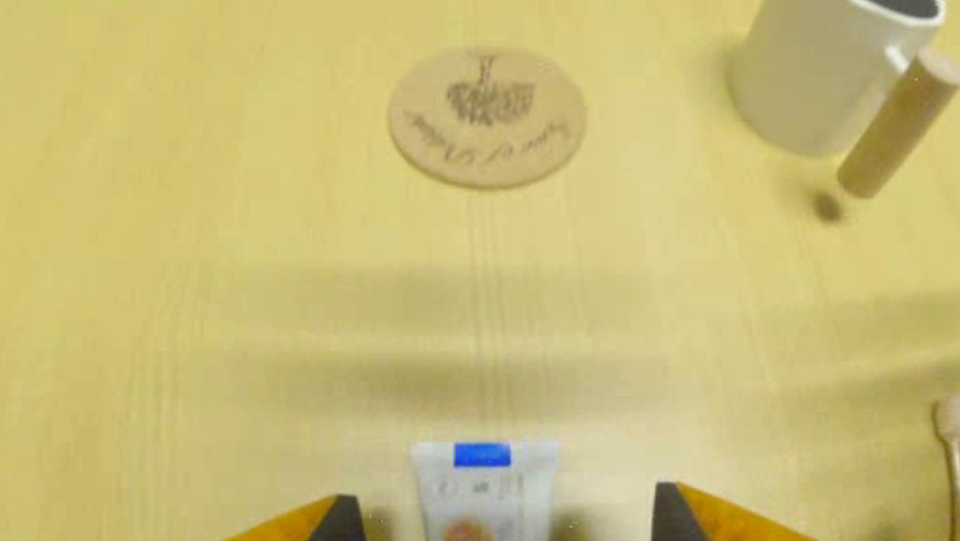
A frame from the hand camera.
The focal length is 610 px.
**If the robot picked up the coaster at (488, 105), would it need to carry it left or right to reach the cup at (844, 29)?**
right

**Looking at this image, is the coaster at (488, 105) narrow enough for a gripper whose fingers open to 0.2 meters?**
yes

